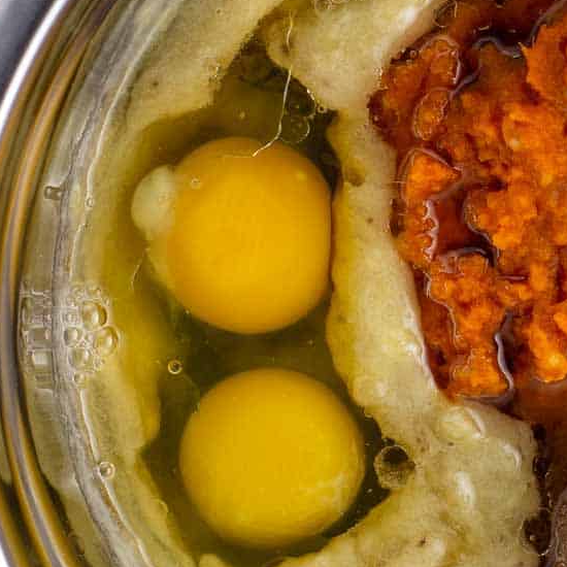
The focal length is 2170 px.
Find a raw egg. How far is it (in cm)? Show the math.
Location: (238, 234)
Opposite edges: (159, 167), (314, 304)
Size in the image = √((314 - 159)² + (304 - 167)²) = 207 px
True size ≈ 4.4 cm
Distance = focal length · true size / size in the image = 2170 · 4.4 / 207 = 46.1 cm
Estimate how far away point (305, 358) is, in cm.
47.3
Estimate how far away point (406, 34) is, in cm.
45.7
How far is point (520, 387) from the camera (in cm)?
47.3
